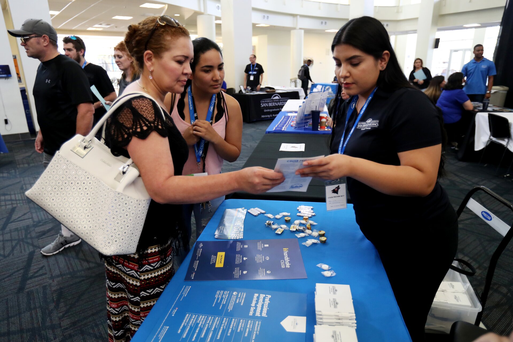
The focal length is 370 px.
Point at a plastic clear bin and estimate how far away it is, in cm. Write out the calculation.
Location: (453, 310)
Edge pixels: (437, 330), (469, 283)
Span in pixels = √((469 - 437)² + (330 - 283)²) = 57 px
Real span ≈ 22.0 cm
Distance from the camera = focal length × real span / span in pixels = 370 × 22.0 / 57 = 142.8 cm
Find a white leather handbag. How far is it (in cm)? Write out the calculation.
Location: (96, 191)
Edge pixels: (76, 136), (117, 253)
Span in pixels = √((117 - 76)² + (253 - 136)²) = 124 px
Real span ≈ 32.2 cm
Distance from the camera = focal length × real span / span in pixels = 370 × 32.2 / 124 = 96.1 cm
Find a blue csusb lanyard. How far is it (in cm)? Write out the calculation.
Location: (194, 117)
Edge pixels: (189, 85), (198, 167)
Span in pixels = √((198 - 189)² + (167 - 85)²) = 82 px
Real span ≈ 34.3 cm
Distance from the camera = focal length × real span / span in pixels = 370 × 34.3 / 82 = 154.8 cm
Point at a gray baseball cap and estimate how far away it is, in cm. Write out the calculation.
Location: (35, 29)
Edge pixels: (7, 30), (55, 30)
Span in pixels = 55 - 7 = 48 px
Real span ≈ 25.6 cm
Distance from the camera = focal length × real span / span in pixels = 370 × 25.6 / 48 = 197.3 cm
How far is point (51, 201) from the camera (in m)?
0.988
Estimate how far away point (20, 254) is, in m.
2.283
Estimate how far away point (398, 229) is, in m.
1.138
